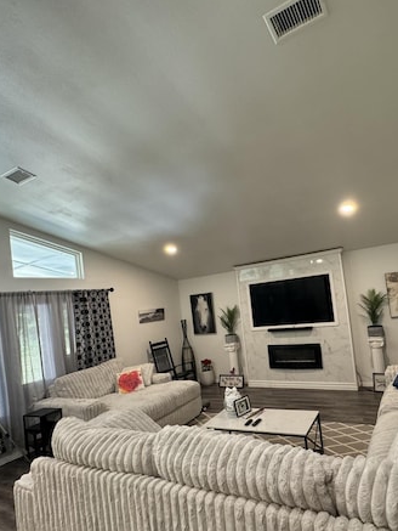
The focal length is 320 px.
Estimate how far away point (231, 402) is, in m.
3.056
